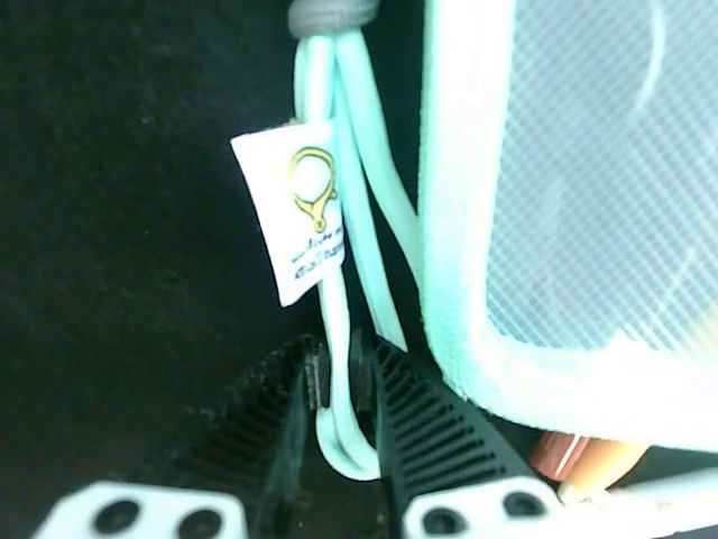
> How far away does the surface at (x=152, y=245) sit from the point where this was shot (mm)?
The z-distance from the camera to the surface at (x=152, y=245) is 133 mm.
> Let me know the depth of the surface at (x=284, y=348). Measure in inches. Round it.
The surface at (x=284, y=348) appears at a camera distance of 5 in.
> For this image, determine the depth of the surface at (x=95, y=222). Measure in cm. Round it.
The camera is separated from the surface at (x=95, y=222) by 13 cm.
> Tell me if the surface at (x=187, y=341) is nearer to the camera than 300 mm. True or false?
true
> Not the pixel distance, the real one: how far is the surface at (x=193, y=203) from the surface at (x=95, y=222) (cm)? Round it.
The segment joining the surface at (x=193, y=203) and the surface at (x=95, y=222) has a length of 3 cm.
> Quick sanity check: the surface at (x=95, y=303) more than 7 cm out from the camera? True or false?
true
